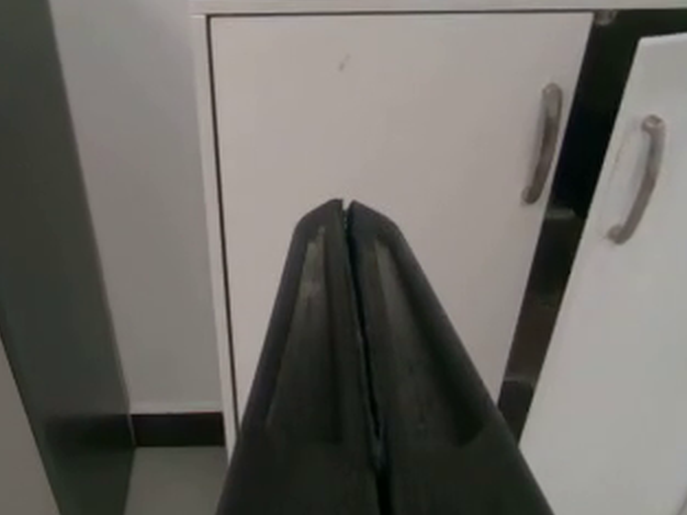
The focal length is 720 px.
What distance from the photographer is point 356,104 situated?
48.2cm

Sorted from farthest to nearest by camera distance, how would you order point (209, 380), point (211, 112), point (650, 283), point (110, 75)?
1. point (209, 380)
2. point (110, 75)
3. point (650, 283)
4. point (211, 112)

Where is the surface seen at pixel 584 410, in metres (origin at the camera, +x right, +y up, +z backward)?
(0.216, -0.140, -0.686)

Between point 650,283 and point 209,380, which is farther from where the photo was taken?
point 209,380

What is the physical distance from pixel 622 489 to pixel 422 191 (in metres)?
0.437

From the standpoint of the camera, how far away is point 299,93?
18.63 inches

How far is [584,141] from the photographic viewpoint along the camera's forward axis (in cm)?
52.2

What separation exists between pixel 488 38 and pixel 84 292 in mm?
526

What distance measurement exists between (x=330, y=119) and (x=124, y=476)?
698 millimetres

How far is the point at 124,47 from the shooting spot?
71.2cm

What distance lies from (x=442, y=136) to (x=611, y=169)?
0.117 m

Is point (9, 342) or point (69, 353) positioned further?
point (69, 353)

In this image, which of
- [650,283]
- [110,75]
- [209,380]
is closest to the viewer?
[650,283]

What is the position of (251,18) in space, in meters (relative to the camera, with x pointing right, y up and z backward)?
(-0.057, 0.144, -0.440)

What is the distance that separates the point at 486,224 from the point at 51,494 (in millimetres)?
494

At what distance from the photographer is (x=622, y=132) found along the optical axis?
0.495m

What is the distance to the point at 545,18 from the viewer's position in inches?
18.21

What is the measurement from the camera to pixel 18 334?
1.924 ft

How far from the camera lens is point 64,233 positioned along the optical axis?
71.4cm

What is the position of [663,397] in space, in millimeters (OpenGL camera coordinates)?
(286, -127, -687)

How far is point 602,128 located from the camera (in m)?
0.520

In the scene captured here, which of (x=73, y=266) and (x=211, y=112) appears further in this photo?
(x=73, y=266)

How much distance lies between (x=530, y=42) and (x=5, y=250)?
41.2cm
